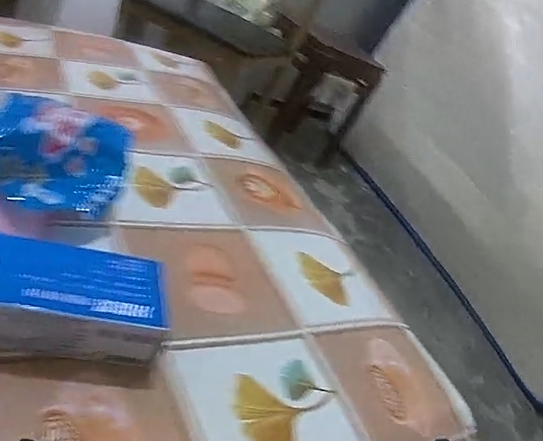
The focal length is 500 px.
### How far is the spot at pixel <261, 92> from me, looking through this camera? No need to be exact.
around 1507 mm

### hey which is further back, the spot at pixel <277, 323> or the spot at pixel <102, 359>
the spot at pixel <277, 323>

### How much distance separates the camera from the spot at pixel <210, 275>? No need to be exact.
around 301 mm

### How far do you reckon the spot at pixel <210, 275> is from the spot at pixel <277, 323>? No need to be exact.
around 50 mm

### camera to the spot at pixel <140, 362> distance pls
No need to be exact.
around 224 mm

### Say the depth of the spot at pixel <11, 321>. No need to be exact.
around 184 mm

